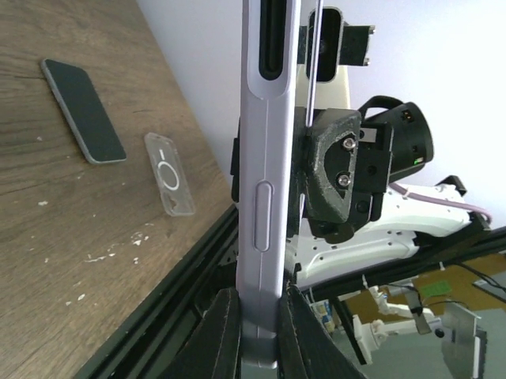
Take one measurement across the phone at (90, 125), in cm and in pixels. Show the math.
Actual size ≈ 14.7 cm
Edges: (59, 61), (109, 162)
Size in pixels = √((109 - 59)² + (162 - 61)²) = 113 px
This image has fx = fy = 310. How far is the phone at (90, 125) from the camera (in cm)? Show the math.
Distance = focal length × actual size / size in pixels = 310 × 14.7 / 113 = 40.3 cm
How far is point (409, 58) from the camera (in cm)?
66.5
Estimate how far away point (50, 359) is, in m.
0.27
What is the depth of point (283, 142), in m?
0.07
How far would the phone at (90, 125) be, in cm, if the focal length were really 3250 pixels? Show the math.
Distance = focal length × actual size / size in pixels = 3250 × 14.7 / 113 = 422.8 cm
